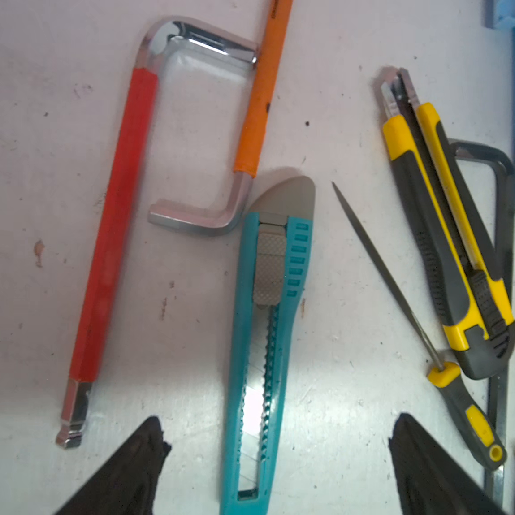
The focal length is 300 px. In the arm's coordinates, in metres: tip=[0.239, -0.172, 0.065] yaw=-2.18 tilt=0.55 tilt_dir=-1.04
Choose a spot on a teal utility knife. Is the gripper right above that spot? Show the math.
Teal utility knife: pixel (279, 219)
Where the gripper would land: (246, 384)
Offset right in the image ~ 0.013 m
Offset up in the image ~ 0.072 m
Image right, in the arm's axes = (cos(yaw), sin(yaw)) = (cos(-2.18), sin(-2.18)) = (-0.572, -0.820)
Image up, in the arm's axes = (-sin(yaw), cos(yaw)) = (0.820, -0.572)
Move = offset right * image right + offset up * image up = 0.013 * (-0.572, -0.820) + 0.072 * (0.820, -0.572) = (0.052, -0.052) m
Target = tip + move = (0.239, -0.172) + (0.052, -0.052) = (0.291, -0.224) m
Distance to move = sqrt(0.052**2 + (-0.052)**2) = 0.074 m
Lined up (within 0.02 m)? 0.074 >= 0.02, so no
